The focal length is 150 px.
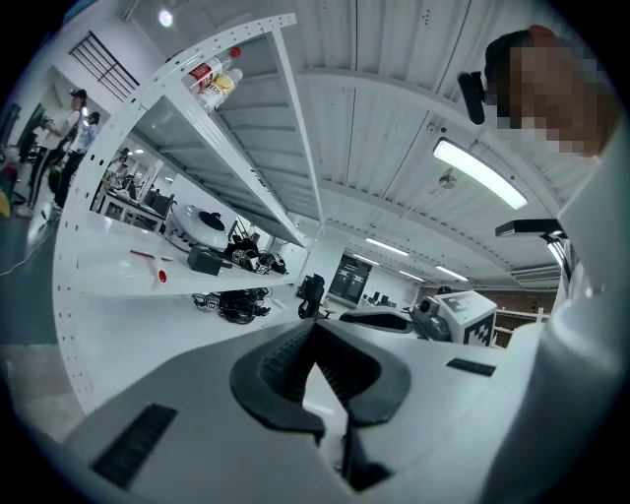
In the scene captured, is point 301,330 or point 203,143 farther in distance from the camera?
point 203,143

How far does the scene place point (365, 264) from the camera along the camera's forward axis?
4.20 meters

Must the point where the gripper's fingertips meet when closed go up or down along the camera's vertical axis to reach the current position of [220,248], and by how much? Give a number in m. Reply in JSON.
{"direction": "up", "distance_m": 0.066}

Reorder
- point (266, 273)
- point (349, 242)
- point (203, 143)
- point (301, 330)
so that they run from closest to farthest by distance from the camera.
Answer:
1. point (301, 330)
2. point (203, 143)
3. point (266, 273)
4. point (349, 242)

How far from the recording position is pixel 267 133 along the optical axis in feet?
2.51

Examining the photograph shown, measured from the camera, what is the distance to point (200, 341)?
604 millimetres

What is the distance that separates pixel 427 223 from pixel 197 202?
5.88 m

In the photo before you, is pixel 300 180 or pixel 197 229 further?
pixel 300 180

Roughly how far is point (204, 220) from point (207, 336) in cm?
65.2

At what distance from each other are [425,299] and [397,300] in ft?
15.68

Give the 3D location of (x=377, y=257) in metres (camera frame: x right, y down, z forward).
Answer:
(1.876, 0.199, 4.177)

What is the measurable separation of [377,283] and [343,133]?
3.87m

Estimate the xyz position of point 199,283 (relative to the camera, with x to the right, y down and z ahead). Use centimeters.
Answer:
(-38.9, 11.4, 42.8)

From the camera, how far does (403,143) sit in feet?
4.62

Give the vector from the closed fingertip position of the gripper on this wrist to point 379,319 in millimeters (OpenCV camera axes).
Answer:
(82, 41, 74)

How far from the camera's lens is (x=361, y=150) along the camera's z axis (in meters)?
1.83

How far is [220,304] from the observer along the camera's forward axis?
0.96m

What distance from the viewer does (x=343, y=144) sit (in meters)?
1.85

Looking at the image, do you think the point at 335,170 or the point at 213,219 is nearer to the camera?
the point at 213,219

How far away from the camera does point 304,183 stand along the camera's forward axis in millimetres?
1258

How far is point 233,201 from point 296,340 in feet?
3.89

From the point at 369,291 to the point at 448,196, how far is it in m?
3.19

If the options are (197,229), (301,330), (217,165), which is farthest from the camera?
(197,229)

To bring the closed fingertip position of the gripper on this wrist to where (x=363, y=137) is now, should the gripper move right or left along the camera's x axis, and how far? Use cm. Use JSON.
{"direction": "right", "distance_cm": 64.1}

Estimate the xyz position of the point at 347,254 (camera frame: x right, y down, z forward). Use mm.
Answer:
(1005, 111, 4300)

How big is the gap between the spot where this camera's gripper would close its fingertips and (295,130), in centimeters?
91.6

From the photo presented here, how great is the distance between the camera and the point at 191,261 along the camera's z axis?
48.7 cm
